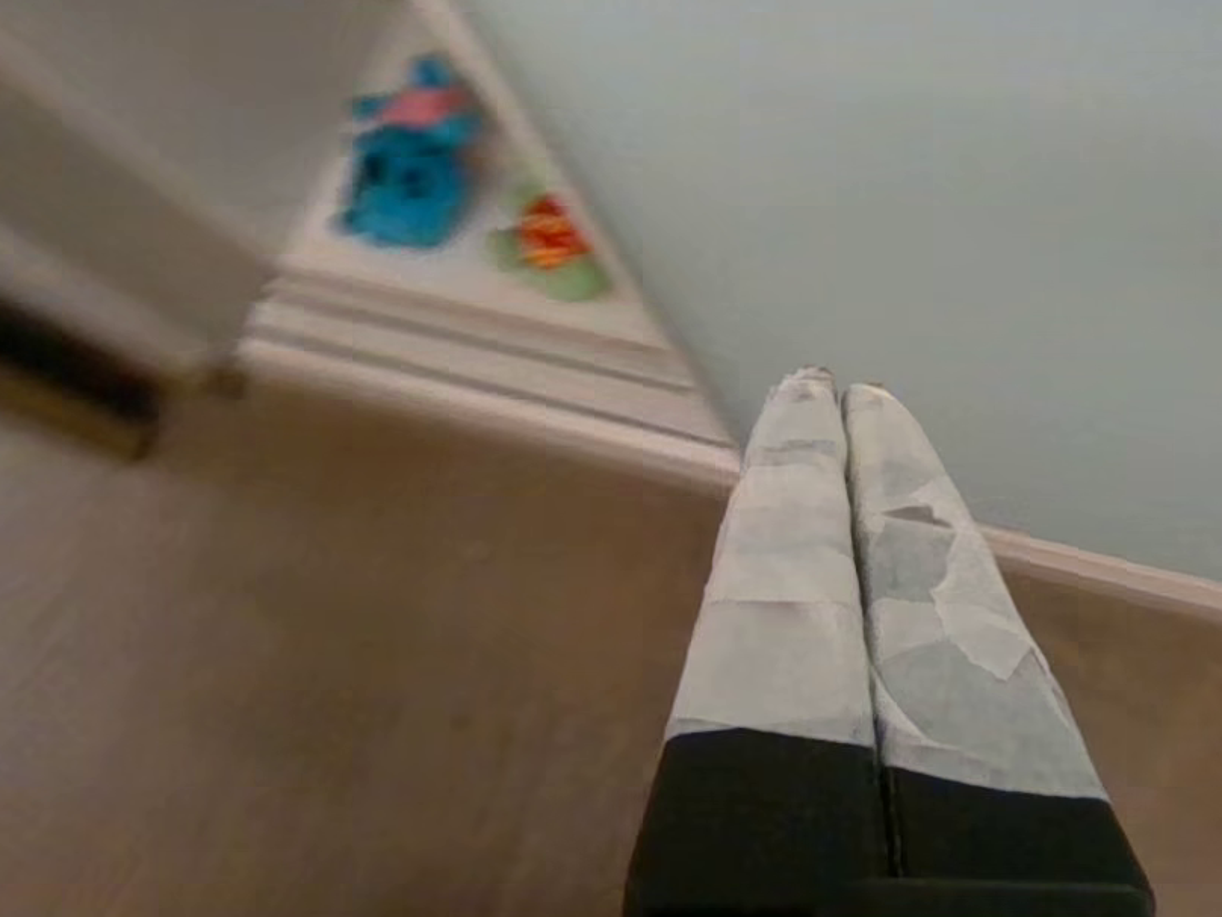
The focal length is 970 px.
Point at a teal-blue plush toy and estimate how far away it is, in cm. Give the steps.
Location: (407, 205)
Endpoints: (400, 246), (423, 57)
Apparent size = √((423 - 400)² + (246 - 57)²) = 190 px
Actual size ≈ 19.3 cm
Depth = focal length × actual size / apparent size = 970 × 19.3 / 190 = 98.5 cm
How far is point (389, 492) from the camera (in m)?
1.027
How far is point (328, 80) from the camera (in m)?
1.021
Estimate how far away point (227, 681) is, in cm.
99.3
